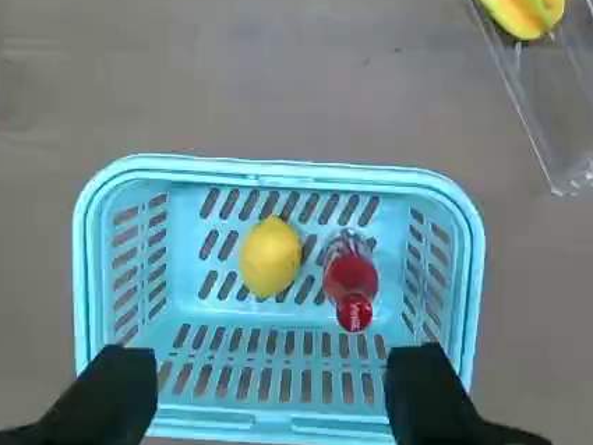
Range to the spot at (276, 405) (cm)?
48.4
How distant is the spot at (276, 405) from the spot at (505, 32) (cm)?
43.3
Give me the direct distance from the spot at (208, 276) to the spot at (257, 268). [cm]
8.8
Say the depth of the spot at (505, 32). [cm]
54.5
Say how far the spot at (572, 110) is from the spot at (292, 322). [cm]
38.3
